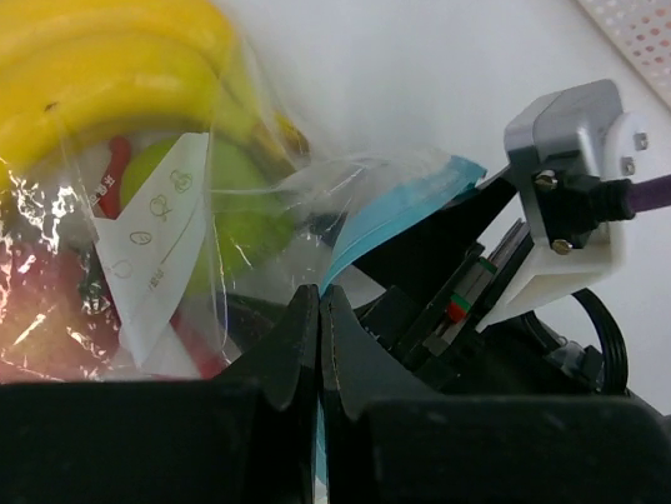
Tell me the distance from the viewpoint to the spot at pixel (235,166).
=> The camera is separated from the spot at pixel (235,166) by 0.252 m.
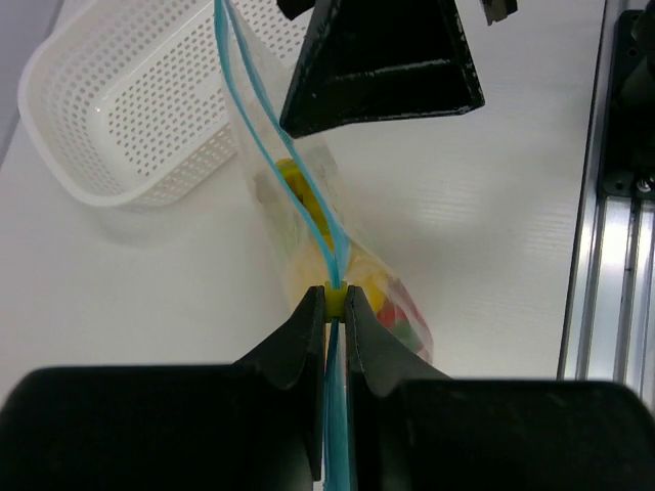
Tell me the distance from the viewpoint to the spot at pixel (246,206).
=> The camera is separated from the spot at pixel (246,206) by 0.448 m.
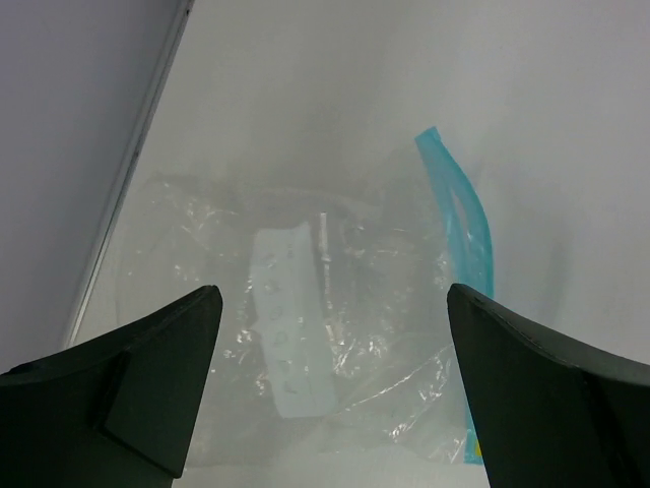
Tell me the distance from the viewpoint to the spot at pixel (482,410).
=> The camera is separated from the spot at pixel (482,410) by 0.111 m.
